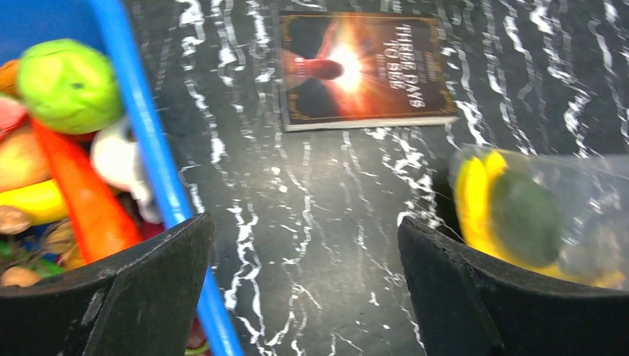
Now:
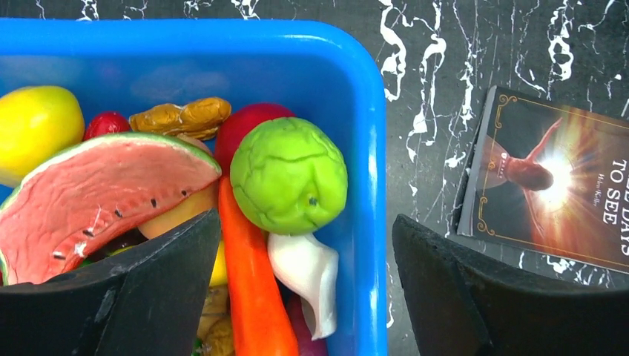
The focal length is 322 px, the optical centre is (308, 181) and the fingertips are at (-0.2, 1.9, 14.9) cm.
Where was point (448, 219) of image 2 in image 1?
[274, 122]
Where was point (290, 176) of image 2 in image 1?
[45, 67]
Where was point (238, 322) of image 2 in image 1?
[74, 220]
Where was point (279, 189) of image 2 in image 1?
[39, 79]
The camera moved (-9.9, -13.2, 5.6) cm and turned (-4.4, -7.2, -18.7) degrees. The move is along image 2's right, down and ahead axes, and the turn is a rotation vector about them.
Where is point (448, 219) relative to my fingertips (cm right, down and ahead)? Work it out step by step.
Same point in image 1: (274, 122)
Lens distortion: small
With the camera's turn undone = (274, 122) rotated by (4.4, 7.2, 18.7) degrees = (339, 95)
Shift in y = 95 - 219 = -124 px
Pixels from centre = 95 - 181 = -86 px
Depth = (focal length × move down - pixels from centre × move ahead) / shift = (322 × (-13.2) - (-86) × 5.6) / (-124) = (-4250.4 - (-481.6)) / (-124) = -3768.8 / (-124) = 30.4 cm
Right of the camera = (x - centre x) × depth / focal length = (448 - 308) × 30.4 / 322 = 13.2 cm
Down from the camera = (y - centre y) × depth / focal length = (219 - 181) × 30.4 / 322 = 3.6 cm
From the fingertips = (right, down, depth) - fingertips = (13.2, 3.6, 30.4) - (-0.2, 1.9, 14.9) = (13.4, 1.7, 15.5) cm
Between the fingers? no
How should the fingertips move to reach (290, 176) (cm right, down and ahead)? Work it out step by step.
Same point in image 1: (45, 67)
Lens distortion: small
With the camera's turn undone = (45, 67) rotated by (4.4, 7.2, 18.7) degrees = (148, -20)
Shift in y = -20 - 176 = -196 px
Pixels from centre = -20 - 181 = -201 px
Depth = (focal length × move down - pixels from centre × move ahead) / shift = (322 × (-13.2) - (-201) × 5.6) / (-196) = (-4250.4 - (-1125.6)) / (-196) = -3124.8 / (-196) = 15.9 cm
Right of the camera = (x - centre x) × depth / focal length = (290 - 308) × 15.9 / 322 = -0.9 cm
Down from the camera = (y - centre y) × depth / focal length = (176 - 181) × 15.9 / 322 = -0.2 cm
From the fingertips = (right, down, depth) - fingertips = (-0.9, -0.2, 15.9) - (-0.2, 1.9, 14.9) = (-0.7, -2.1, 1.0) cm
Between the fingers? no
